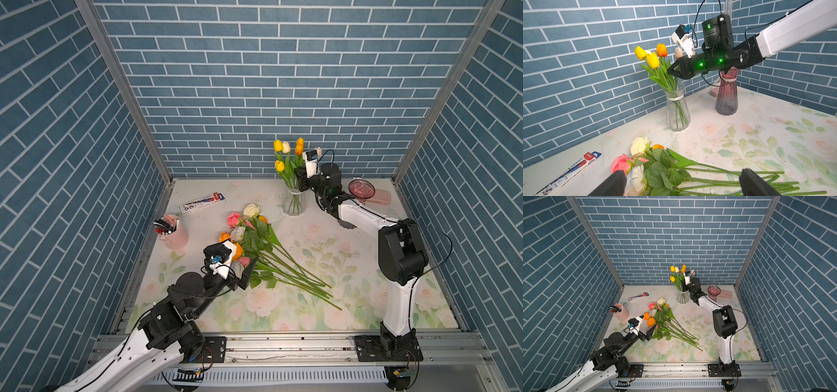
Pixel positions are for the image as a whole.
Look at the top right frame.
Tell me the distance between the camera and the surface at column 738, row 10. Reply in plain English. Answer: 29 inches or so.
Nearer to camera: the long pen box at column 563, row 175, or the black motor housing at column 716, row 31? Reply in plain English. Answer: Closer: the black motor housing
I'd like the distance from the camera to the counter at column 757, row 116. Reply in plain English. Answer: The depth is 21 inches.
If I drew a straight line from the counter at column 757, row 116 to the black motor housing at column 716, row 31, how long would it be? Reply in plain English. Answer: Somewhere around 16 inches.
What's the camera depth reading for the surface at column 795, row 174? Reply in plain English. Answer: Its depth is about 13 inches.
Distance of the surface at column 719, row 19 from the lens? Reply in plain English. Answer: 12 inches, roughly.
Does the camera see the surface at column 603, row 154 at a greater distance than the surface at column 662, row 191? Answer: yes
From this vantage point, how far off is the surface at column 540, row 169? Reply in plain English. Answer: Estimated at 17 inches.
